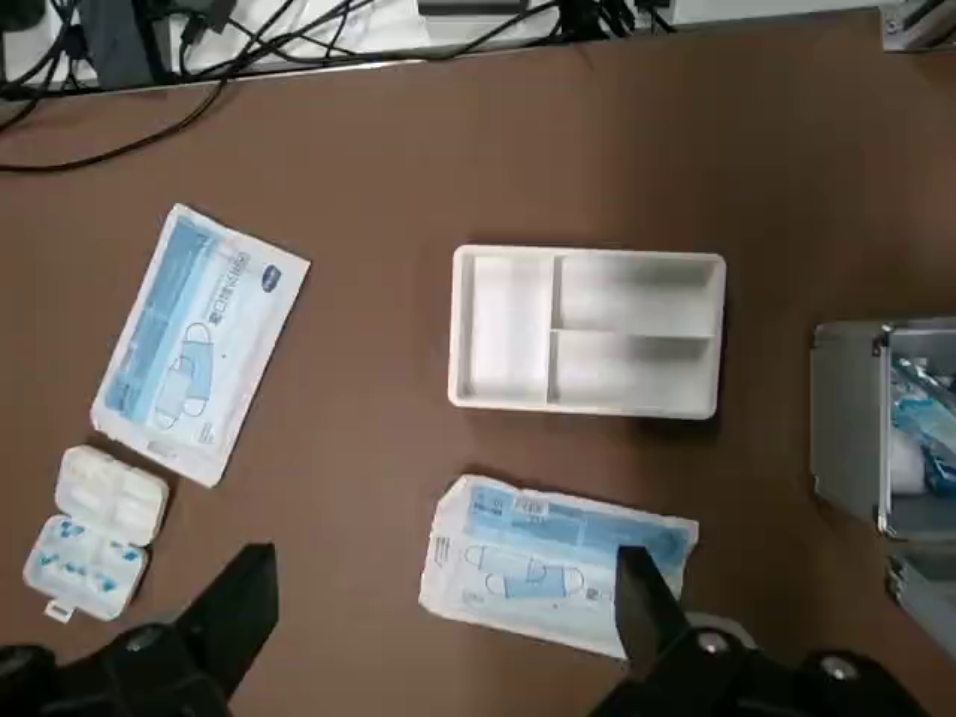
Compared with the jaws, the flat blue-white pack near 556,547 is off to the right.
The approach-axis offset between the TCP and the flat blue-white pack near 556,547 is 368 millimeters.
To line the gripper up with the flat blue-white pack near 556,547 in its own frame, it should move 73 millimeters to the right and 166 millimeters down.
